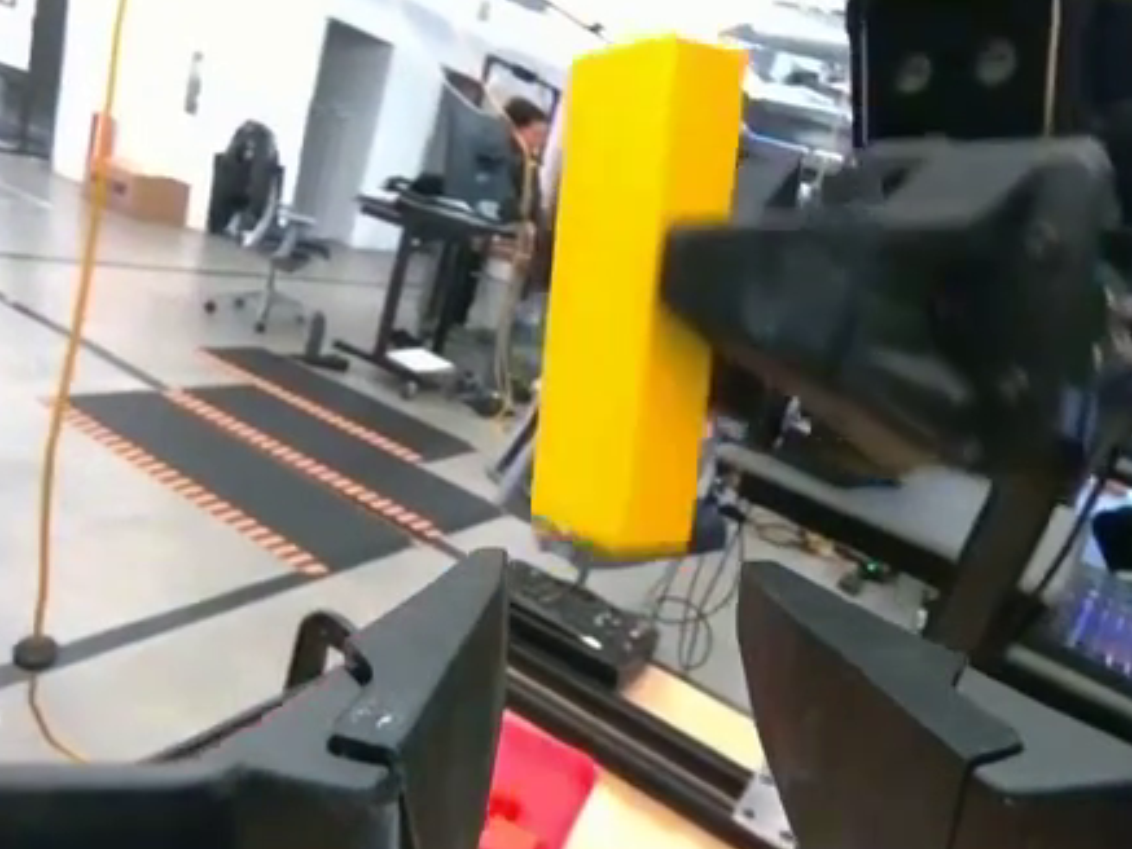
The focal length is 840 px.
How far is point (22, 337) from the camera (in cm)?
350.1
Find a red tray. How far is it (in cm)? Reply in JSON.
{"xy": [542, 772], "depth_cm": 56.2}
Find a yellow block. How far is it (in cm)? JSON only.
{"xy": [651, 128], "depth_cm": 12.0}
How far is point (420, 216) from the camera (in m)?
4.147
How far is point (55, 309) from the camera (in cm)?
385.3
